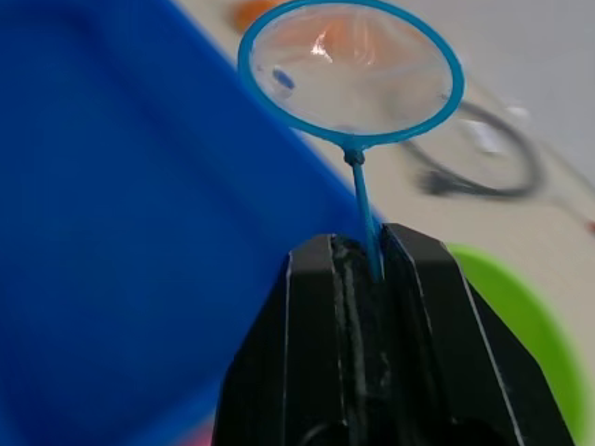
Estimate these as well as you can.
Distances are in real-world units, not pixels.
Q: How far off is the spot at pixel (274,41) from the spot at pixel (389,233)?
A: 0.109 m
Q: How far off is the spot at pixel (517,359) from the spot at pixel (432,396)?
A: 0.012 m
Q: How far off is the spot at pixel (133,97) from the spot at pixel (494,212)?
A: 0.309 m
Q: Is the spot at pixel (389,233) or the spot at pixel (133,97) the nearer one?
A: The spot at pixel (389,233)
